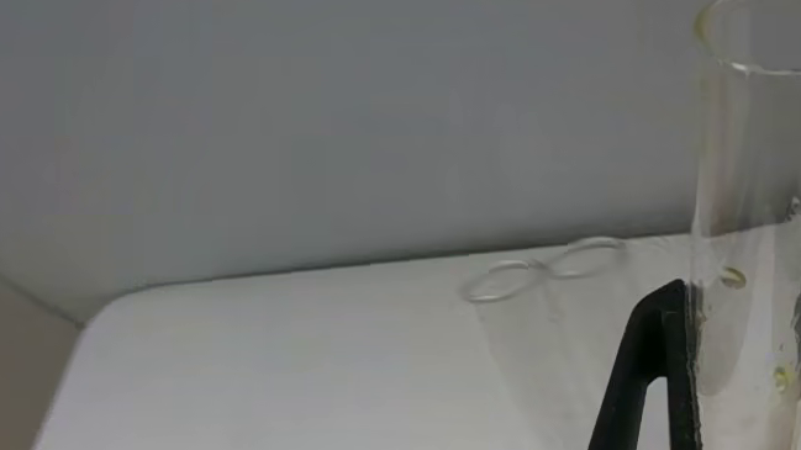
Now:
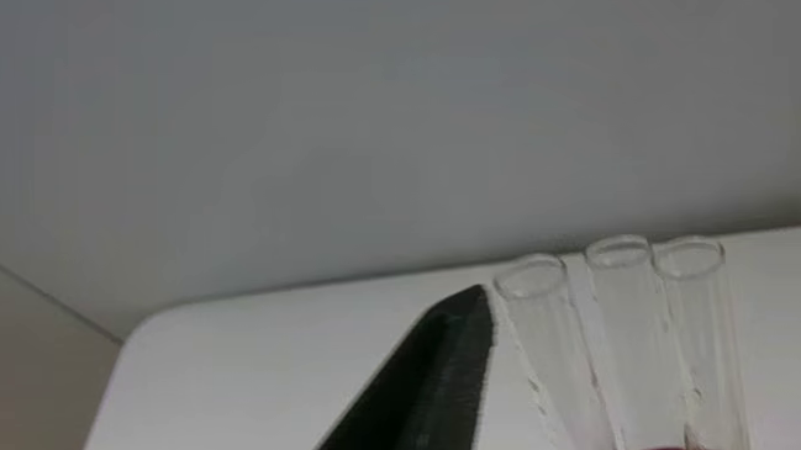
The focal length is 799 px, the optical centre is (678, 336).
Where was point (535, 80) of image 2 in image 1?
[524, 53]
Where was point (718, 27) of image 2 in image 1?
out of view
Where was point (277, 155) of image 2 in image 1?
[242, 131]
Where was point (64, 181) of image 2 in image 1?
[12, 153]
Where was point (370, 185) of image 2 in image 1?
[346, 166]
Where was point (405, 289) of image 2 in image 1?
[386, 278]
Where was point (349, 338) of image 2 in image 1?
[325, 330]
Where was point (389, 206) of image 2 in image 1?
[367, 189]
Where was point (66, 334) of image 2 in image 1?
[28, 316]
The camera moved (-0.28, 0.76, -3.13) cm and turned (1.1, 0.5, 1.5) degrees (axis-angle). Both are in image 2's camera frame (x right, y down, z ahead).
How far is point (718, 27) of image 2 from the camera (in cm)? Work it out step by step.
Match in image 1: out of view, so can't triangulate
Depth by eye ~ 30.7 cm
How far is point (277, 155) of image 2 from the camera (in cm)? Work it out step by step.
Match in image 1: (242, 131)
Lens distortion: small
Without the rotation = (242, 131) rotated by (-1.1, -0.5, -1.5) degrees = (230, 158)
Disparity in x = 230 - 277 = -47 px
Pixels from centre = 230 - 678 = -448 px
Depth = (focal length * move right - pixels from centre * move ahead) / disparity = (799 * (-0.28) - (-448) * (-3.13)) / (-47) = (-223.72 - 1402.24) / (-47) = -1625.96 / (-47) = 34.6 cm
